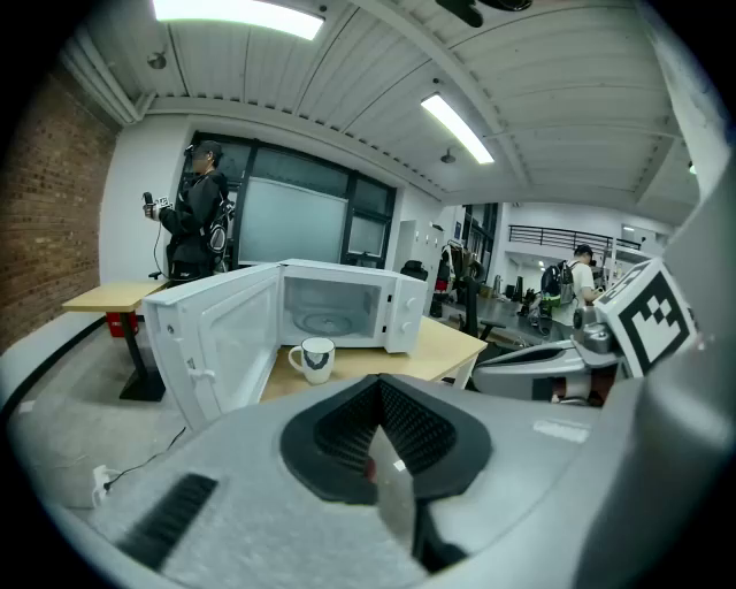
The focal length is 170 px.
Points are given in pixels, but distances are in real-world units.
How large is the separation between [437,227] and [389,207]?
0.992 metres

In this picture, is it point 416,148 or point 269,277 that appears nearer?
point 269,277

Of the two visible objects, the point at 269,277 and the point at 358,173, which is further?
the point at 358,173

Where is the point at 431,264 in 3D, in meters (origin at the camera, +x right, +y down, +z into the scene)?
(1.175, -0.564, 3.199)

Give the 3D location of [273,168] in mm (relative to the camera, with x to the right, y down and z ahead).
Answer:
(-1407, -1808, 1999)

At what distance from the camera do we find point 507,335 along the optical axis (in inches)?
93.86

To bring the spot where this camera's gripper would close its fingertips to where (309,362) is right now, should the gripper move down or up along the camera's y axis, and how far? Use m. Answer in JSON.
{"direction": "down", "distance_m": 0.097}

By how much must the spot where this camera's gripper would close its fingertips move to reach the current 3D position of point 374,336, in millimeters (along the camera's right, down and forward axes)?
(4, 85, 437)

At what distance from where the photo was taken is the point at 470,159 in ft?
6.518

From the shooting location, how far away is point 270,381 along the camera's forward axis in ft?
1.094

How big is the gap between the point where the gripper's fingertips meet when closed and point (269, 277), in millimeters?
324

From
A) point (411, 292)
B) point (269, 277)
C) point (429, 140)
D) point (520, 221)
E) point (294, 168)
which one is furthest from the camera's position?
point (520, 221)

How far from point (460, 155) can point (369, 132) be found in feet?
4.447

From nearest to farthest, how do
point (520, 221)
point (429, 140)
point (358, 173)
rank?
point (429, 140)
point (358, 173)
point (520, 221)

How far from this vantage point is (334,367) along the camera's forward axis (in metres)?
0.441

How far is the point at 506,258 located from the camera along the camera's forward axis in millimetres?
4812

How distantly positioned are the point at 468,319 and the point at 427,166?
276.0 cm

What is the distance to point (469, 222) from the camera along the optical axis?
14.102 feet

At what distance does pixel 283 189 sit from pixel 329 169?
81.8cm

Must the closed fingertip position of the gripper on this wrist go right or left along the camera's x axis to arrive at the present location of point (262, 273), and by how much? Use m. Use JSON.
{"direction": "left", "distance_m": 0.203}

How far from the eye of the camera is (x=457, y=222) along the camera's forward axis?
3.923 metres

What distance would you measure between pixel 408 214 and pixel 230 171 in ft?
9.774

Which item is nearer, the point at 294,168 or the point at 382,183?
the point at 294,168

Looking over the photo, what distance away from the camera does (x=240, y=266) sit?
2.089m

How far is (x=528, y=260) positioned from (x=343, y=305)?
626.9 centimetres

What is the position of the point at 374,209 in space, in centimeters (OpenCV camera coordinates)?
(7.0, -152.0, 297.8)

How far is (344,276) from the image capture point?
477 mm
